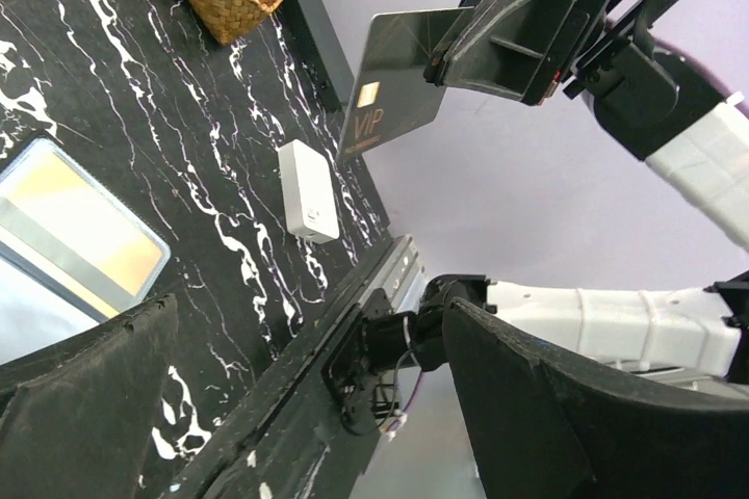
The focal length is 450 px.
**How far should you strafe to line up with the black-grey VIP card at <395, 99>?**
right 35 mm

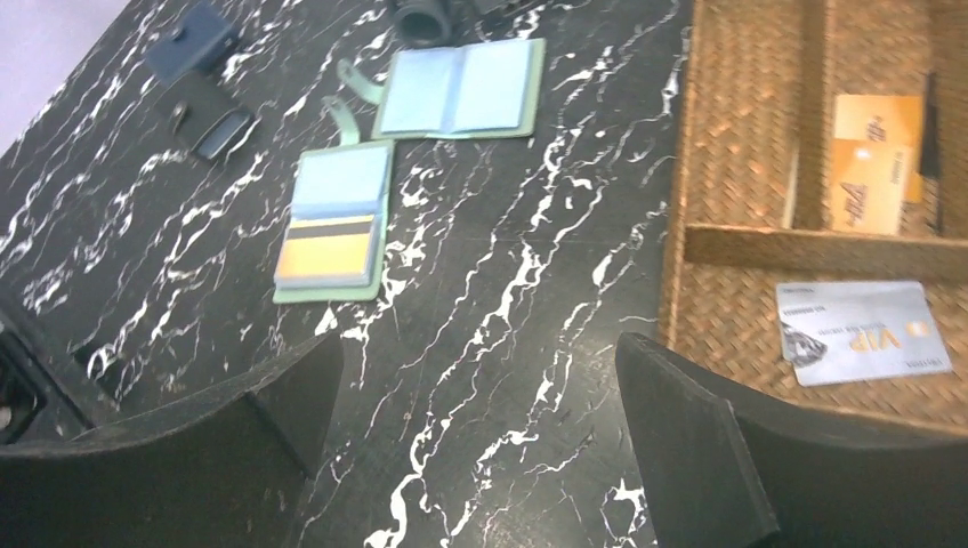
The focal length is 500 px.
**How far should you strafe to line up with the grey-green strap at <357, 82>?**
left 118 mm

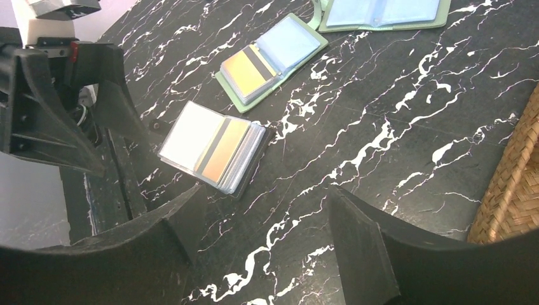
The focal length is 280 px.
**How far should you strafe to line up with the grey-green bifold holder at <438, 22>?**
right 204 mm

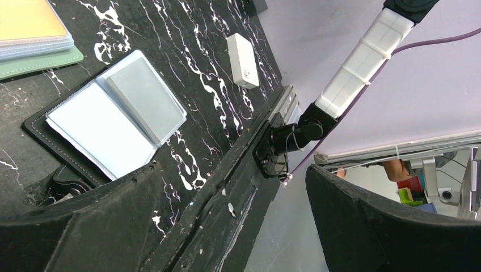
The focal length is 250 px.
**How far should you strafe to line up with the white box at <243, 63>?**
right 16 mm

